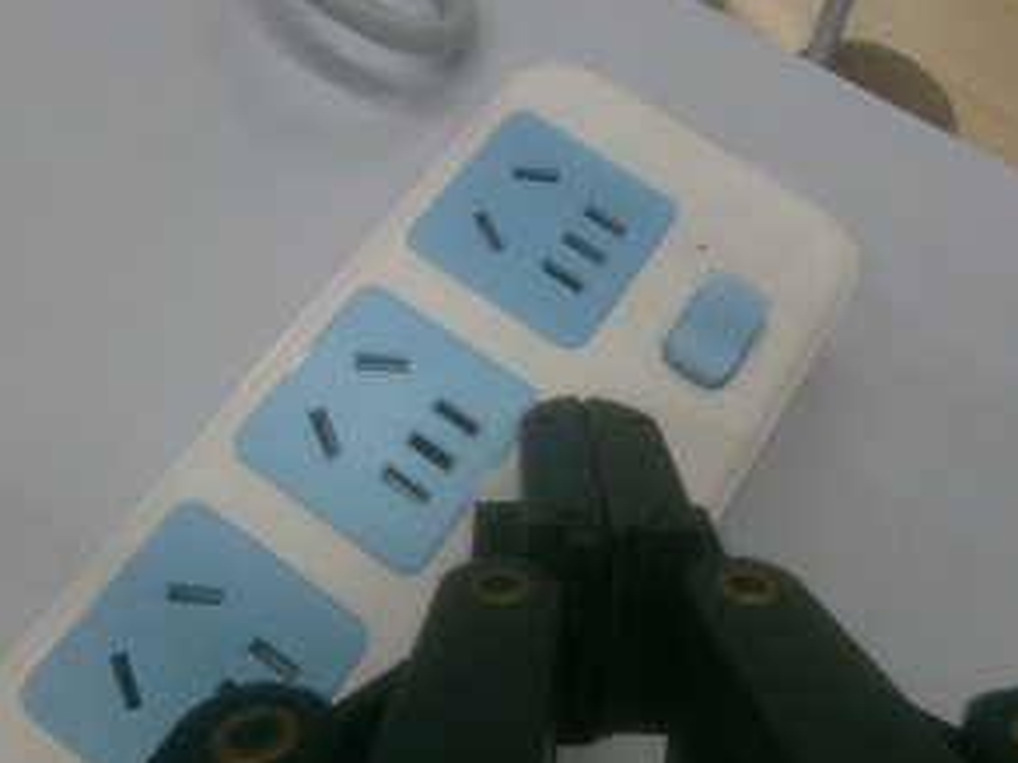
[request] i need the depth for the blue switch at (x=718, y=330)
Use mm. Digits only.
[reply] 121
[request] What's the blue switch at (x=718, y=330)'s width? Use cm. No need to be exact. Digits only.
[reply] 1
